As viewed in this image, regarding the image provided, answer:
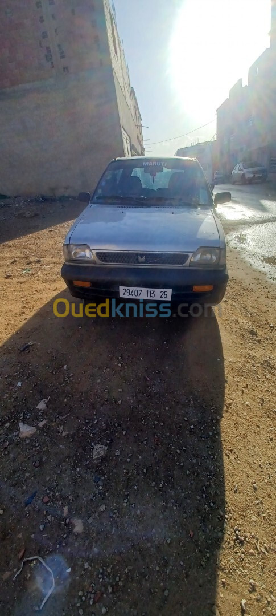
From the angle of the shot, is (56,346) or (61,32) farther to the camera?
(61,32)

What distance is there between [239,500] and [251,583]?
32 centimetres

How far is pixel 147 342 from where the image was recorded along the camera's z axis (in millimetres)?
2580

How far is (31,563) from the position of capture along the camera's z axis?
1.20m

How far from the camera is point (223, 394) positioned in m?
2.07

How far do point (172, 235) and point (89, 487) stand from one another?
1943mm

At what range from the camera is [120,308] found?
9.41 feet

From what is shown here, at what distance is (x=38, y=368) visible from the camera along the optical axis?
7.40ft

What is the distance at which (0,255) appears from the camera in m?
5.45

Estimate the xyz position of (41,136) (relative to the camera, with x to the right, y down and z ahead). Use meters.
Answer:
(-3.94, -6.96, 10.78)

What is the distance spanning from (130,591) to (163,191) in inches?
130

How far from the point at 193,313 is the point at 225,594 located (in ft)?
6.35

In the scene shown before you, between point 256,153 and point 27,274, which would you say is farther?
point 256,153

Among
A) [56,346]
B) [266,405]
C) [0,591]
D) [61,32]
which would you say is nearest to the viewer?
[0,591]

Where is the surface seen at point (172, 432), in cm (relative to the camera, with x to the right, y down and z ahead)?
(23, 83, 177)

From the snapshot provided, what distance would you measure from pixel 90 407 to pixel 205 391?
2.94ft

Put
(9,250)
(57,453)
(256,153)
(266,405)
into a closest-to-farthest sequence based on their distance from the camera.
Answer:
(57,453)
(266,405)
(9,250)
(256,153)

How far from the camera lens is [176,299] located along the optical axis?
2314mm

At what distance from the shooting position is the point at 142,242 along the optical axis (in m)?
2.29

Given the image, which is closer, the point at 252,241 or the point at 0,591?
the point at 0,591

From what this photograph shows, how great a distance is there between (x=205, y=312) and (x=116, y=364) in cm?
129

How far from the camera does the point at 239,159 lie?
1163 inches

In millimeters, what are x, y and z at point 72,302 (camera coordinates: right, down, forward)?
(-802, -66, 3246)
